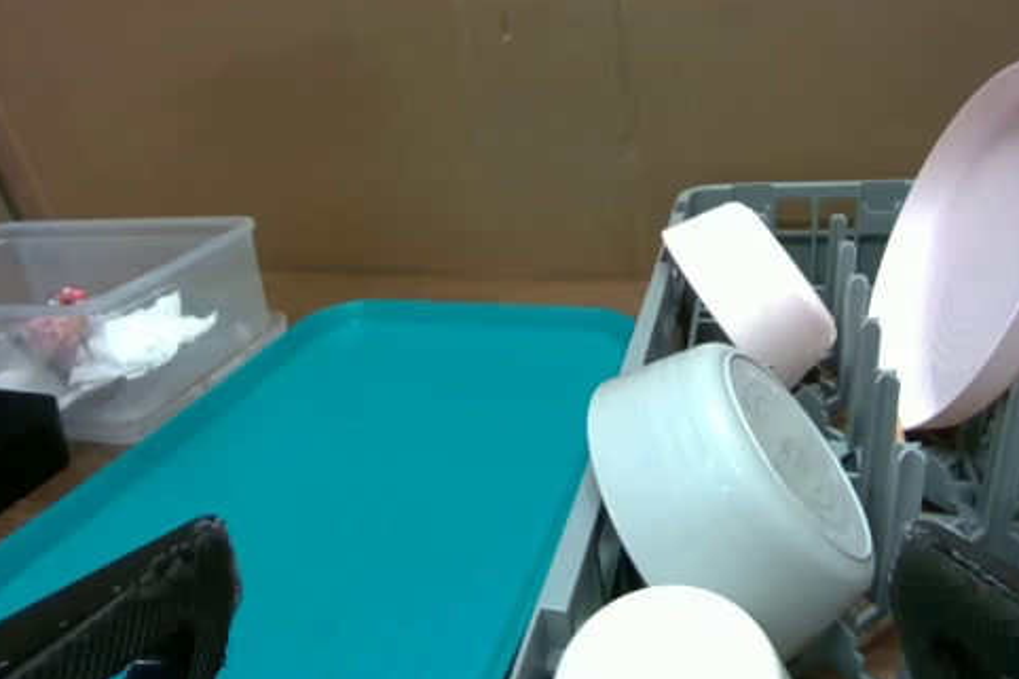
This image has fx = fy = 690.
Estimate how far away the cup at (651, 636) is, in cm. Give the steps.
Real span ≈ 4.7 cm
Endpoints: (573, 636), (766, 636)
Span in the image = 766 - 573 = 193 px
Distance = focal length × real span / span in the image = 690 × 4.7 / 193 = 16.8 cm
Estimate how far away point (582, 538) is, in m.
0.213
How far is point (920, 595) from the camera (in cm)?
8.8
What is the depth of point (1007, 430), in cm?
28.5
